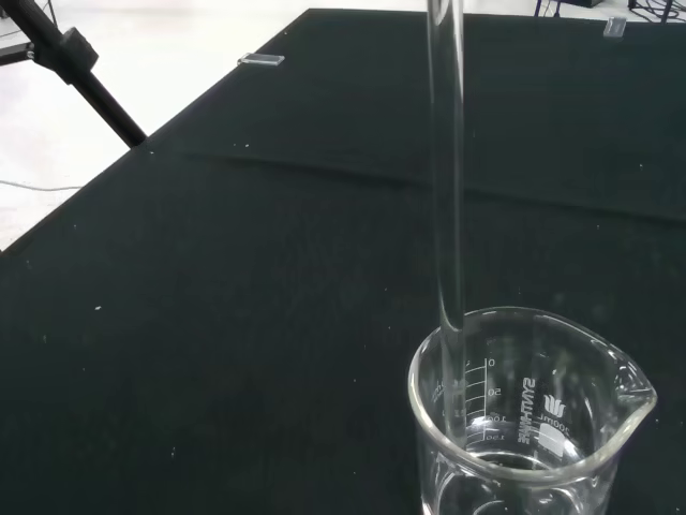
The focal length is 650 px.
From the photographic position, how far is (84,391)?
0.348 meters

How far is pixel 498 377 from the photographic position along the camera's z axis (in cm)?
24.5

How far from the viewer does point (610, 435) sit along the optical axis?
0.657 feet

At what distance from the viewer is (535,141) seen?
497 millimetres

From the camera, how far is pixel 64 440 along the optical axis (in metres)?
0.324

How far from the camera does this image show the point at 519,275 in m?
0.384

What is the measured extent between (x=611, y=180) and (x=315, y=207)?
0.202 meters

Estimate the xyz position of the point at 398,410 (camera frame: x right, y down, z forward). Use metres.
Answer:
(0.025, 0.074, 0.318)

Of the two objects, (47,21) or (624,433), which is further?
(47,21)

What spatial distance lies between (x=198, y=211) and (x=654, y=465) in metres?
0.325

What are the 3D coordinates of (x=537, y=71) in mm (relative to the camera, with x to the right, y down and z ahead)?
(170, -167, 588)

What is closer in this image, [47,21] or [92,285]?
[92,285]

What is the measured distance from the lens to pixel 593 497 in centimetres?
20.7

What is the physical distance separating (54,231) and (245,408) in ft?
0.755

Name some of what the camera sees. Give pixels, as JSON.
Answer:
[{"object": "glass rod", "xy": [446, 161]}]

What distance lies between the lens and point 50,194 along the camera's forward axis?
1821mm

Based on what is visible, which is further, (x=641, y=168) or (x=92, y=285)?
(x=641, y=168)

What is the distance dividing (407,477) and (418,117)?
334 mm
